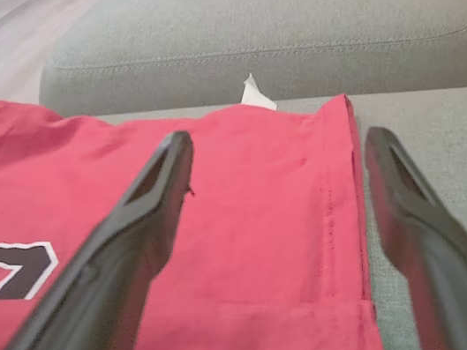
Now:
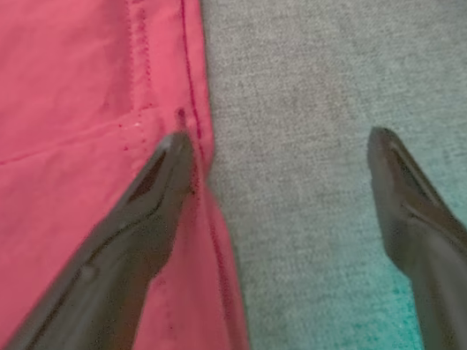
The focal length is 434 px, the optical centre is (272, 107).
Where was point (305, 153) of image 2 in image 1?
out of view
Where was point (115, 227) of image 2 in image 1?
on the gripper
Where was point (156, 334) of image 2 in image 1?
out of view
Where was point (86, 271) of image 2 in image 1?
on the gripper
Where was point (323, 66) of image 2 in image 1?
out of view
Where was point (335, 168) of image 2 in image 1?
out of view
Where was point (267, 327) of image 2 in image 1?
out of view
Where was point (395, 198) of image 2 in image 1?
on the gripper
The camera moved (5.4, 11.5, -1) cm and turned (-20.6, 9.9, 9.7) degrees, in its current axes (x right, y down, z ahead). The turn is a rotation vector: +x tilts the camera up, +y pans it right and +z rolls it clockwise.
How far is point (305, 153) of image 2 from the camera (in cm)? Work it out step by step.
Same point in image 1: out of view, so can't triangulate
Depth by eye ≈ 11.2 cm
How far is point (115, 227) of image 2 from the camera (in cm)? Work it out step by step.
Same point in image 1: it moves with the camera, so can't triangulate
Depth by eye ≈ 7.8 cm
